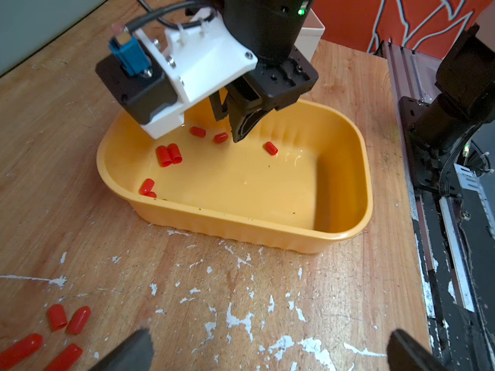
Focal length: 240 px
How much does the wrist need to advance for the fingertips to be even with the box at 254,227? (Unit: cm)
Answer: approximately 10.5 centimetres
